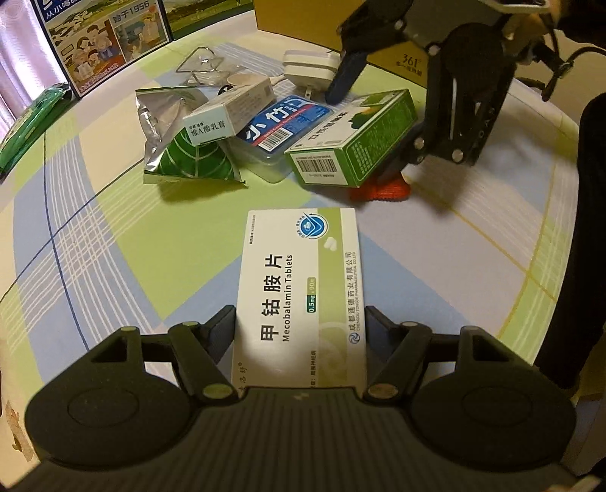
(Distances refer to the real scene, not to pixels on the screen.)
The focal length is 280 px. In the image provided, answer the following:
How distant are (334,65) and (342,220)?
0.161 meters

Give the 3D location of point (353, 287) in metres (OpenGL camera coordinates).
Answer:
(0.032, -0.028, -0.171)

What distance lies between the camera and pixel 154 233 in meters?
0.211

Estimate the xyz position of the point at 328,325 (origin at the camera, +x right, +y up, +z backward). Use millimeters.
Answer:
(15, -48, -158)

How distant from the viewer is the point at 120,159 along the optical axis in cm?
26.0

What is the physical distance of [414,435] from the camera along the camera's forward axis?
44 mm

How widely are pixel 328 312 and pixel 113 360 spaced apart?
0.394 feet

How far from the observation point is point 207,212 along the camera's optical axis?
21.8 cm

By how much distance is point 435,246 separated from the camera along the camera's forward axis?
0.626ft

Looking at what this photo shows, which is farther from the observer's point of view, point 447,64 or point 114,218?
point 114,218

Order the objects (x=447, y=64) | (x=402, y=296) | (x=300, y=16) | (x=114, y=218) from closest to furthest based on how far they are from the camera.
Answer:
1. (x=447, y=64)
2. (x=402, y=296)
3. (x=114, y=218)
4. (x=300, y=16)

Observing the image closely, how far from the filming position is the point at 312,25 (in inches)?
13.02

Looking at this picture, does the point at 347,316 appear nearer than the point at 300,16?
Yes

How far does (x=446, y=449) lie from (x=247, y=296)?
0.145m

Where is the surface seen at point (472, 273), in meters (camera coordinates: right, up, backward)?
(0.125, -0.023, -0.179)

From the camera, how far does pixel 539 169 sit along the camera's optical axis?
0.739 feet

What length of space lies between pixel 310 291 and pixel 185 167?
13.5 cm

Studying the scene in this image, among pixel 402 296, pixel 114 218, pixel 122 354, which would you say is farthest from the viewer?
pixel 114 218

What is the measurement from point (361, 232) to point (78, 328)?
0.792 feet

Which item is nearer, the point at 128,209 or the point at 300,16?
the point at 128,209

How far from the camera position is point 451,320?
164mm

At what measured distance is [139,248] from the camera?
8.08 inches

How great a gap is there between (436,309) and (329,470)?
156 millimetres
